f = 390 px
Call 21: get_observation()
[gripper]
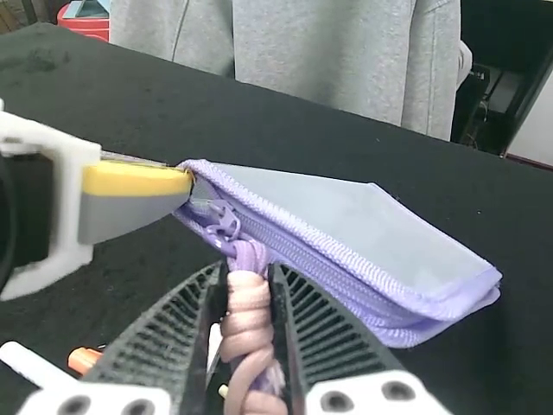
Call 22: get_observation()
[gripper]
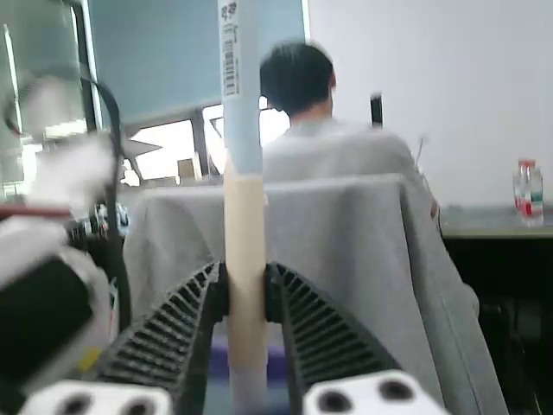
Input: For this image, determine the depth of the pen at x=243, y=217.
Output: around 13.2 cm
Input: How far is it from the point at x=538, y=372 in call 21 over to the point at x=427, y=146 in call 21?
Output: around 26.6 cm
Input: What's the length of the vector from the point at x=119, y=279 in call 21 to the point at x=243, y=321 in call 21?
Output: around 19.7 cm
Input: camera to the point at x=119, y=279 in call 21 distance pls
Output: around 28.7 cm
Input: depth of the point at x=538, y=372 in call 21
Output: around 24.6 cm
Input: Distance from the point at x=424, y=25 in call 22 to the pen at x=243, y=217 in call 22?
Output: around 184.6 cm
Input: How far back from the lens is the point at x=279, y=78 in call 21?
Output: around 72.0 cm
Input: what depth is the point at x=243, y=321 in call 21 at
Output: around 12.4 cm
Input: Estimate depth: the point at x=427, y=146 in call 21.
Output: around 44.7 cm
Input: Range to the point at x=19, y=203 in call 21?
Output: around 10.0 cm
